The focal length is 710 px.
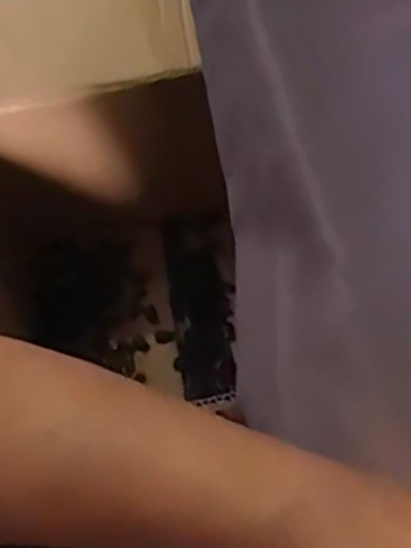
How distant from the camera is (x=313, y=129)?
358mm

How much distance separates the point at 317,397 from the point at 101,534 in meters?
0.107

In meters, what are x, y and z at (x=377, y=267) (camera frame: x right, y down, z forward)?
(0.081, -0.003, 0.328)

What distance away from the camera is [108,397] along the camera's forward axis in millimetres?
284

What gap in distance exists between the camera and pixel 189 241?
3.185 ft

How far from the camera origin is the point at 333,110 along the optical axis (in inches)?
14.01

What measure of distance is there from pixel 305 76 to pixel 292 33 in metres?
0.033

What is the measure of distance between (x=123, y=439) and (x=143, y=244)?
0.690 m

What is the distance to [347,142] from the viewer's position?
346 mm

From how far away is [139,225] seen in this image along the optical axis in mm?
926

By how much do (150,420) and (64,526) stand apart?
0.050 m

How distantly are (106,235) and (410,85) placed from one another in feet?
2.031

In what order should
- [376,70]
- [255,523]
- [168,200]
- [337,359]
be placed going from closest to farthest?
[255,523], [337,359], [376,70], [168,200]

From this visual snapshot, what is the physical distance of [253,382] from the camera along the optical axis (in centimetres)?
35.8

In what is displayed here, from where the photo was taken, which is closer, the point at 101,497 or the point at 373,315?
the point at 101,497

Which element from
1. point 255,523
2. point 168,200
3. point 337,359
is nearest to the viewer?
point 255,523

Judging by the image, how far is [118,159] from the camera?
809 mm

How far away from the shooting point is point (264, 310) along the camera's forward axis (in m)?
0.368

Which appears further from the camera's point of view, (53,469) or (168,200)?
(168,200)

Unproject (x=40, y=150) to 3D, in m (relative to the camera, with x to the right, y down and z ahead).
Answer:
(-0.170, -0.130, 0.750)

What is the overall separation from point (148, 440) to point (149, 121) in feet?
1.802

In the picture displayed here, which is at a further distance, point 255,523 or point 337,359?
point 337,359

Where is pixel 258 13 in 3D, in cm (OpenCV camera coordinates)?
(3.1, -15.5, 41.0)
